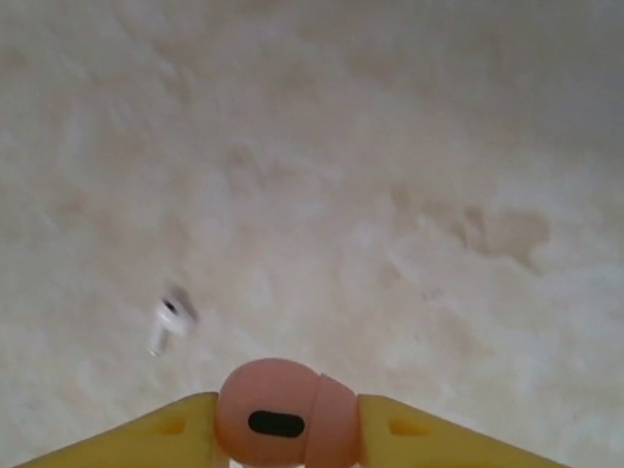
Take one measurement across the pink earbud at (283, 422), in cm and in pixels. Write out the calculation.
Actual size ≈ 1.8 cm
Opposite edges: (228, 454), (347, 387)
Size in pixels = √((347 − 228)² + (454 − 387)²) = 137 px
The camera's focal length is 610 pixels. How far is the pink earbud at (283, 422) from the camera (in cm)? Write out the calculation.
Depth = focal length × actual size / size in pixels = 610 × 1.8 / 137 = 8.0 cm
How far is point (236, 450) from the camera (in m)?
0.08
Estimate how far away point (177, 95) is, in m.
0.37
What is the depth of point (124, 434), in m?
0.08
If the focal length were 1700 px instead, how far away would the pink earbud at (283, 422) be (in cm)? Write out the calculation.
Depth = focal length × actual size / size in pixels = 1700 × 1.8 / 137 = 22.3 cm
